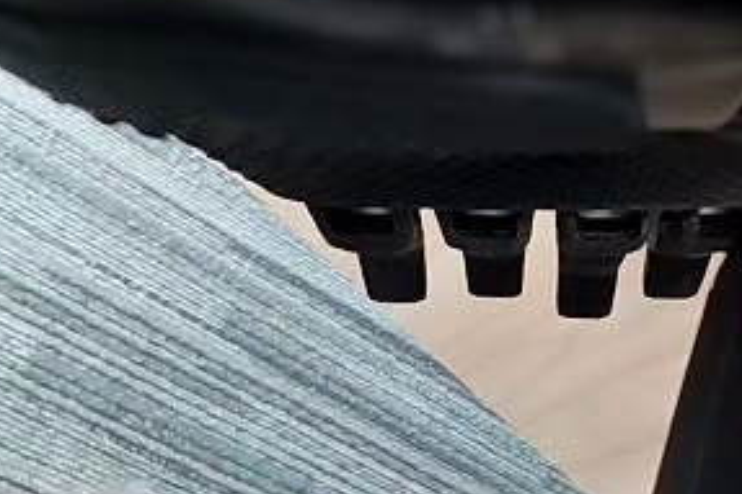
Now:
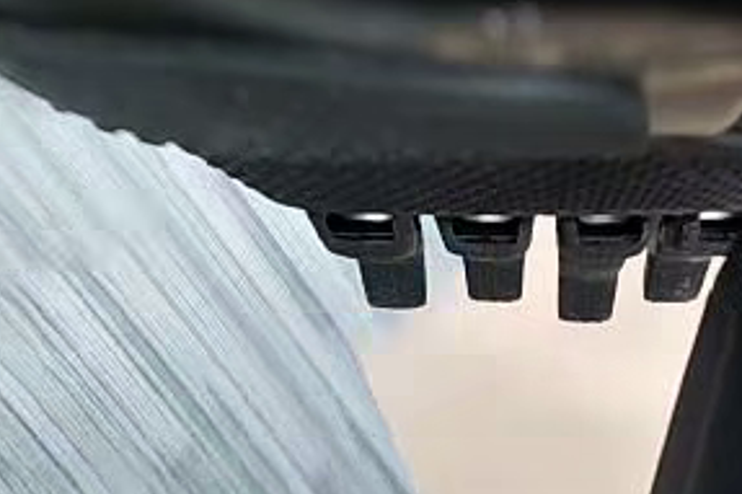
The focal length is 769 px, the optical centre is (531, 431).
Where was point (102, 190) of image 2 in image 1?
out of view
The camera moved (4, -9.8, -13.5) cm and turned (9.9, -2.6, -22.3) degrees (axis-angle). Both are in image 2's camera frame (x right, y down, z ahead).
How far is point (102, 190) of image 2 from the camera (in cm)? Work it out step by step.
Match in image 1: out of view, so can't triangulate
Estimated depth ≈ 58.9 cm
